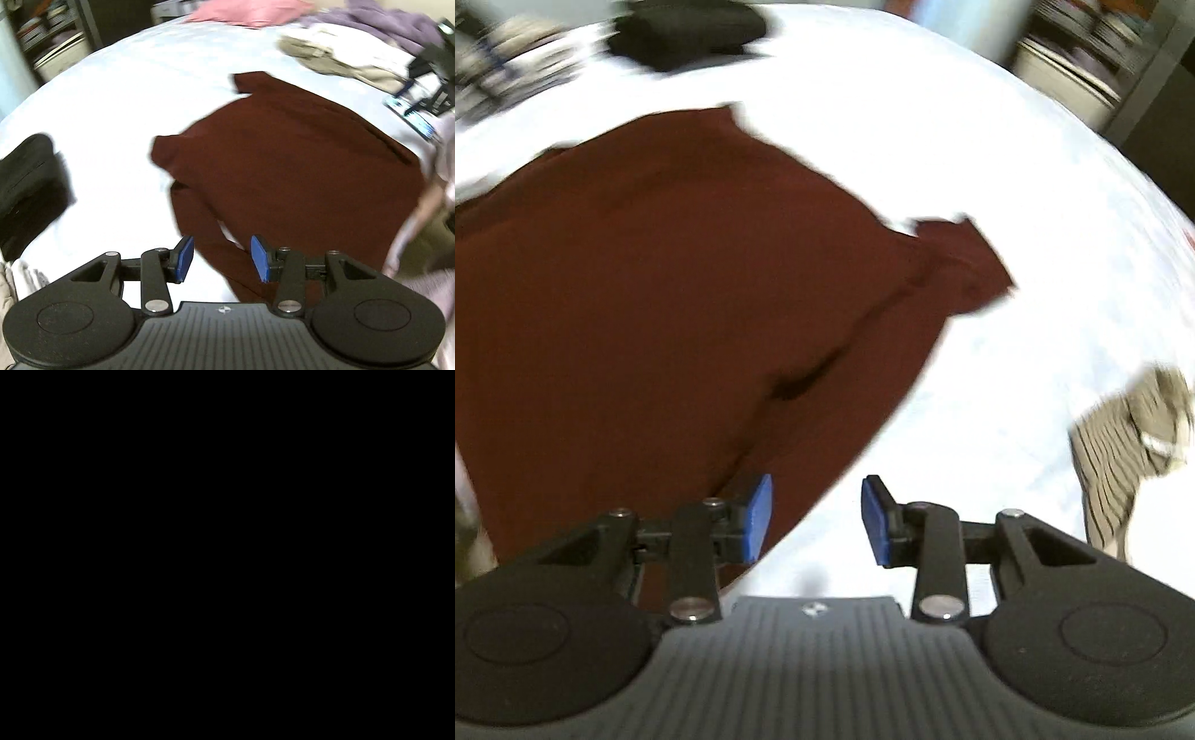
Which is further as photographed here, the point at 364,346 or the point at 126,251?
the point at 126,251

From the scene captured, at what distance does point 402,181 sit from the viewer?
1.015 ft

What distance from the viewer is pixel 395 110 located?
43.6 centimetres

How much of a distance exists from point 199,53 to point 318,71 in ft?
1.45

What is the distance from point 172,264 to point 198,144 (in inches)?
12.79

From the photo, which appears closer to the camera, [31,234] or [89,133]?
[31,234]

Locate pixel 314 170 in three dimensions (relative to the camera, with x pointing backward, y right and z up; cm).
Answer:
(-34.2, 13.9, 2.4)

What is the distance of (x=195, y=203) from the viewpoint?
32.4cm

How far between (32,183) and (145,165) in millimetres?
219

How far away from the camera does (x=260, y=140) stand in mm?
393

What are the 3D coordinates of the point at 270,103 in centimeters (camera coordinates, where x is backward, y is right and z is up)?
(-46.3, 9.5, 17.5)

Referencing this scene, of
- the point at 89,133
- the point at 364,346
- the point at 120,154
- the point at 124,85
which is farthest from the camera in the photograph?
the point at 124,85

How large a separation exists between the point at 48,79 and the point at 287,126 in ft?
8.59

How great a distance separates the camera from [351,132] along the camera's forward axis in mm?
381

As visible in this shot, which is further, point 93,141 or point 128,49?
point 128,49

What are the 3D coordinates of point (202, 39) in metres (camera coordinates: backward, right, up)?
(-0.860, -0.106, 0.652)

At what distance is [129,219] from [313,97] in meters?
0.44

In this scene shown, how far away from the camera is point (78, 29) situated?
1.53 m

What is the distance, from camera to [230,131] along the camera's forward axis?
16.38 inches

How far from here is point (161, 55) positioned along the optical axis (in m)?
0.79

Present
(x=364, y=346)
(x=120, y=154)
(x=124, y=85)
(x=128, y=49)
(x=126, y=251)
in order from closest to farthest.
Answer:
(x=364, y=346) → (x=126, y=251) → (x=120, y=154) → (x=124, y=85) → (x=128, y=49)

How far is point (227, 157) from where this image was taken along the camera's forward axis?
14.75 inches

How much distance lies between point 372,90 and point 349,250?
1.590ft
